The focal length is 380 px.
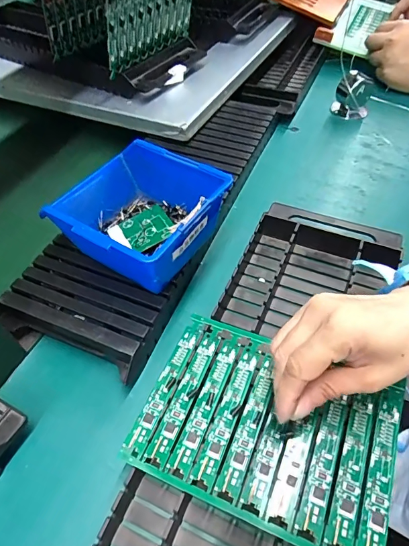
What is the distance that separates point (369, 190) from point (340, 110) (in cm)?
18.6

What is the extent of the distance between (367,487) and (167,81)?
49.8cm

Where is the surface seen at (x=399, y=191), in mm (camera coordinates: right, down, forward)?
(235, -98, 460)

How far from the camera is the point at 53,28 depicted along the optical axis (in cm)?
49.5

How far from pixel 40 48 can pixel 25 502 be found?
1.839 ft

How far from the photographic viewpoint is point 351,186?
46.7cm

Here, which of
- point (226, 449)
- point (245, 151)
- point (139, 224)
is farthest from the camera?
point (245, 151)

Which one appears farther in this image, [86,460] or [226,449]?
[86,460]

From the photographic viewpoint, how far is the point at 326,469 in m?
0.239

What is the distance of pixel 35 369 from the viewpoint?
0.330 metres

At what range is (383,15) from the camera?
751mm

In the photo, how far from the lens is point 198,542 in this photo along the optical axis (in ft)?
0.816

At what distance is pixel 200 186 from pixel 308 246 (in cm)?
13.4

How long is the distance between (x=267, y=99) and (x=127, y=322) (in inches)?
16.35

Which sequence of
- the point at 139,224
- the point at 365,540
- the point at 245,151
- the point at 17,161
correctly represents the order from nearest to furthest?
the point at 365,540 → the point at 139,224 → the point at 245,151 → the point at 17,161

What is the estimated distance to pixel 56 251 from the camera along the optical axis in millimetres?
365

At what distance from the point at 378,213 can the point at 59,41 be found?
463 millimetres

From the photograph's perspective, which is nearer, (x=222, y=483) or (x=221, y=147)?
(x=222, y=483)

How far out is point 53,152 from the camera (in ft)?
1.888

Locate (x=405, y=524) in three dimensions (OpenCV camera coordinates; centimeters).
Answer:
(18.7, 23.4, 35.6)

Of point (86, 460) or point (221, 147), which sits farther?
point (221, 147)

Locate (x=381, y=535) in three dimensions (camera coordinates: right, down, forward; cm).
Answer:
(10.0, 14.7, 21.5)

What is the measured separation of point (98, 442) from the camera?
299 mm
